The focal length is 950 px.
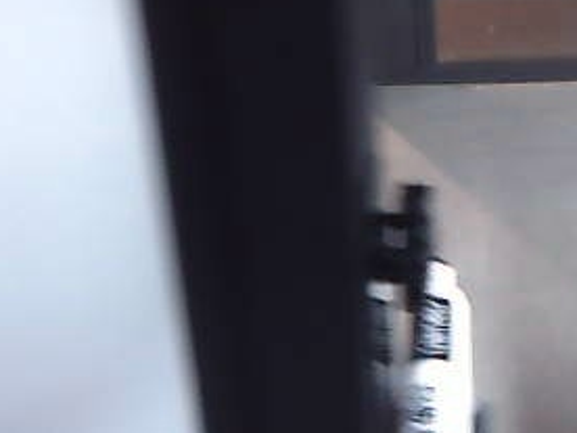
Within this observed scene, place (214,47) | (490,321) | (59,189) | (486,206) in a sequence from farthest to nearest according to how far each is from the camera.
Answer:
(486,206) > (490,321) > (59,189) > (214,47)

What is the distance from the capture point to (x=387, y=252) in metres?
0.17

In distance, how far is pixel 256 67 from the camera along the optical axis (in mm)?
146

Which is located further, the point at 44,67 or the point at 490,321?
the point at 490,321

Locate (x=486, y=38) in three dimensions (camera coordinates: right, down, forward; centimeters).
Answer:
(54.2, -49.3, 257.7)

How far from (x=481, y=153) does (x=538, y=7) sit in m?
0.54

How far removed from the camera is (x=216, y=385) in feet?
0.62

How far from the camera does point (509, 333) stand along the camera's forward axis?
1595mm

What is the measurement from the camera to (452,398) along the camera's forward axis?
0.20m

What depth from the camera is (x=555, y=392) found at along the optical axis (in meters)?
1.45

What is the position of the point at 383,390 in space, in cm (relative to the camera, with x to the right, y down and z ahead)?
(1.8, 3.3, 18.1)

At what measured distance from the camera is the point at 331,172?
5.97 inches

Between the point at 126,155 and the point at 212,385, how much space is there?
48mm

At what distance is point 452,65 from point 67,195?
252.8 cm

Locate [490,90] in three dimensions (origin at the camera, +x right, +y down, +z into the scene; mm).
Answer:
(565, -355, 2629)

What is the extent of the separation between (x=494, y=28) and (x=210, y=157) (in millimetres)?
2525

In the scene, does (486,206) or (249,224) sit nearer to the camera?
(249,224)

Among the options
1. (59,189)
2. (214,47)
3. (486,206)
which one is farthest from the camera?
(486,206)

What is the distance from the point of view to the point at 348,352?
0.17 m

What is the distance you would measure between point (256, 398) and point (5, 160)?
0.06 meters

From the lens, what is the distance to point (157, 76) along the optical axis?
159mm

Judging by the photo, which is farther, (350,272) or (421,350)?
(421,350)

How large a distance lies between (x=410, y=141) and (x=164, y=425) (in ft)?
7.21
